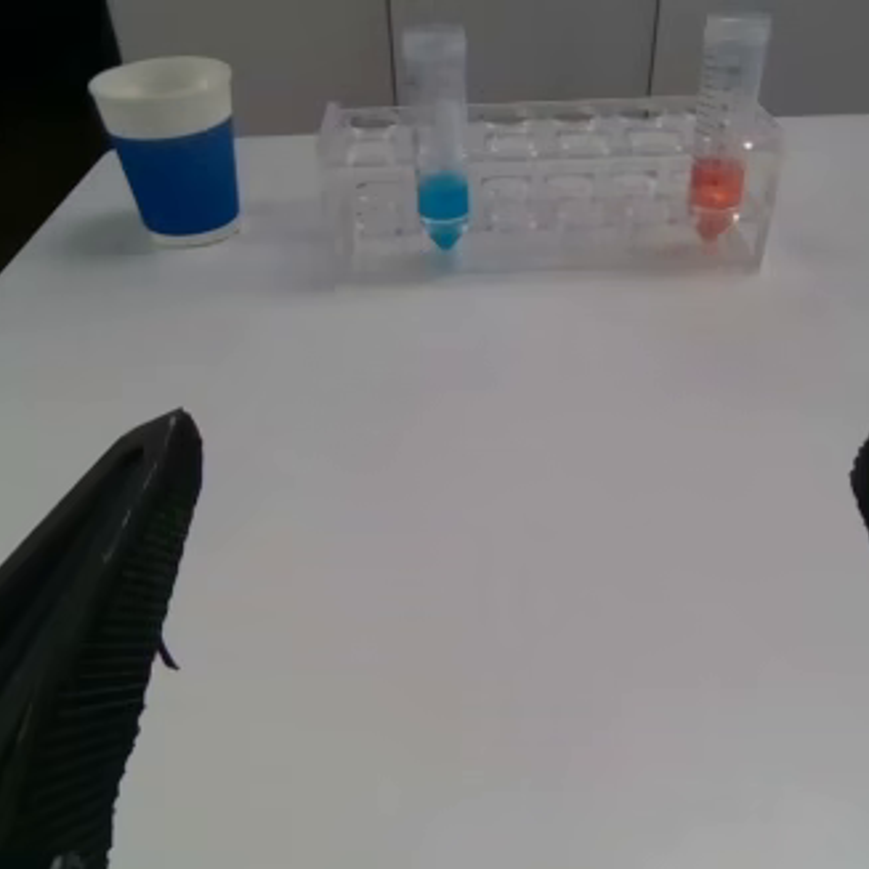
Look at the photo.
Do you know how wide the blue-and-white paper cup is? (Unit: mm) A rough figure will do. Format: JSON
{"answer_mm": 63}

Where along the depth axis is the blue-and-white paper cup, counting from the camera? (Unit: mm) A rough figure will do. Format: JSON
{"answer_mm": 465}

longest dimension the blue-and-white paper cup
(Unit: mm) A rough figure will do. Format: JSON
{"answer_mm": 105}

